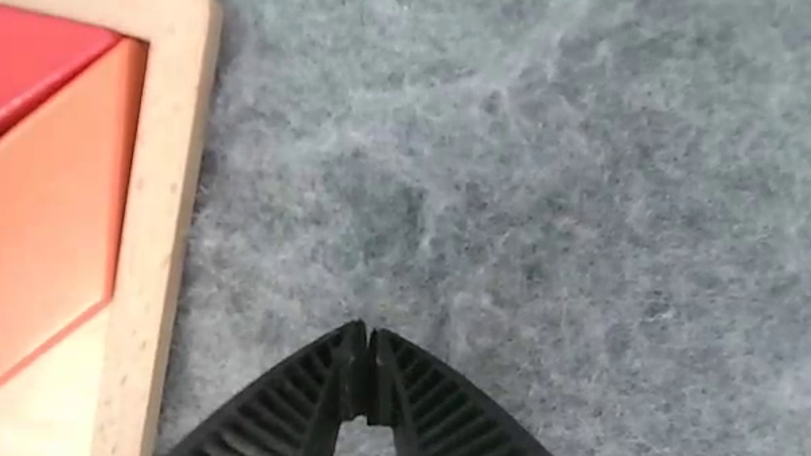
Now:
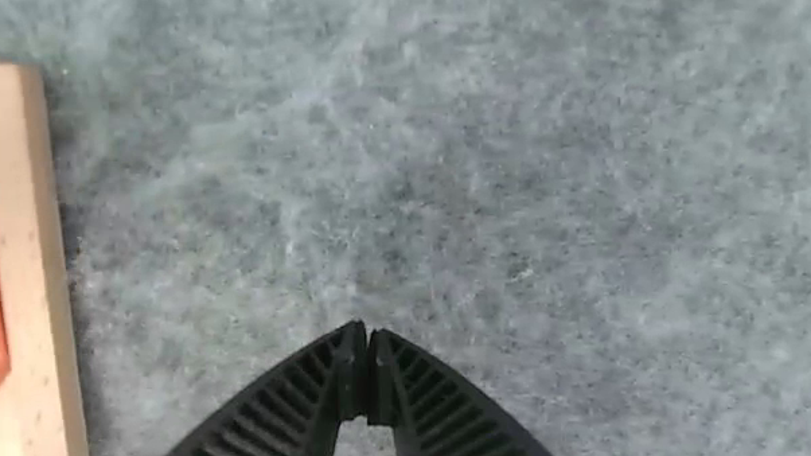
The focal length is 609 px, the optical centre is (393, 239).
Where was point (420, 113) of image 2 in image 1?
[596, 121]
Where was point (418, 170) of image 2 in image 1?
[580, 183]
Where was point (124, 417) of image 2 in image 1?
[206, 386]
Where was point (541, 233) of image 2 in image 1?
[692, 274]
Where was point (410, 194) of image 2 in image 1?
[565, 208]
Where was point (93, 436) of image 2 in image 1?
[169, 401]
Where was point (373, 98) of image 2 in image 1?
[552, 96]
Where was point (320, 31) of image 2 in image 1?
[509, 9]
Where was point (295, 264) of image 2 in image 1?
[425, 259]
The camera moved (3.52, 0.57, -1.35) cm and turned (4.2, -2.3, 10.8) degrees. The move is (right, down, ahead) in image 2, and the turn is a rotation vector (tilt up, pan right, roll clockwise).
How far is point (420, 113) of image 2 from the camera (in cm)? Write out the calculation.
Match in image 1: (596, 121)
Lens distortion: small
With the camera's turn undone = (596, 121) rotated by (-4.2, 2.3, -10.8) degrees = (599, 127)
Parallax in x = 599 - 420 = 179 px
Pixels from centre = 599 - 393 = 206 px
Depth = (focal length * move right - pixels from centre * move ahead) / parallax = (609 * 3.52 - 206 * (-1.35)) / 179 = (2143.68 - (-278.1)) / 179 = 2421.78 / 179 = 13.5 cm
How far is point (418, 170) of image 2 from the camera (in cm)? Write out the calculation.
Match in image 1: (580, 183)
Lens distortion: small
With the camera's turn undone = (580, 183) rotated by (-4.2, 2.3, -10.8) degrees = (596, 191)
Parallax in x = 596 - 418 = 178 px
Pixels from centre = 596 - 393 = 203 px
Depth = (focal length * move right - pixels from centre * move ahead) / parallax = (609 * 3.52 - 203 * (-1.35)) / 178 = (2143.68 - (-274.05)) / 178 = 2417.73 / 178 = 13.6 cm
